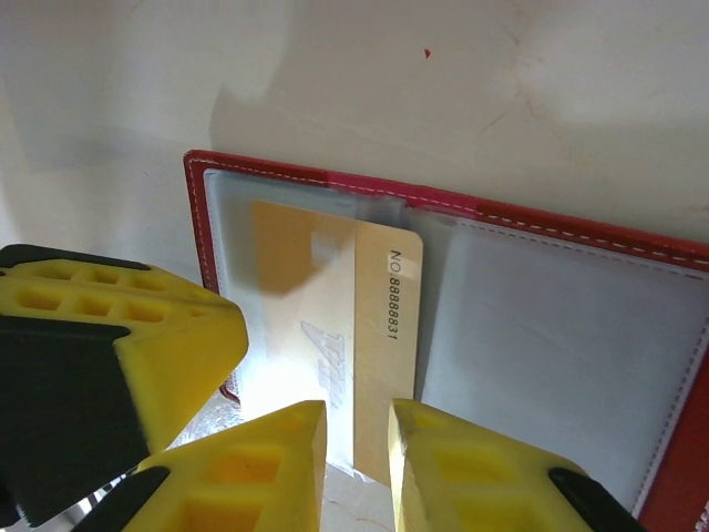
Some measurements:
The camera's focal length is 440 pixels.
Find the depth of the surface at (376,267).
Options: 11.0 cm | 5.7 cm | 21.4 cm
11.0 cm

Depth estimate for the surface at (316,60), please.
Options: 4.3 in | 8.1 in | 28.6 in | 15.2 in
4.3 in

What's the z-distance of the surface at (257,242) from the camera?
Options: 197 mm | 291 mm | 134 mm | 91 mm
134 mm

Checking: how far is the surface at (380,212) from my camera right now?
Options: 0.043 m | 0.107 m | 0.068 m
0.107 m

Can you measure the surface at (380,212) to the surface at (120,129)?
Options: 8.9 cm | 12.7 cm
12.7 cm

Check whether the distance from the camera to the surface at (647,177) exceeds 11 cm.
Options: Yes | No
No

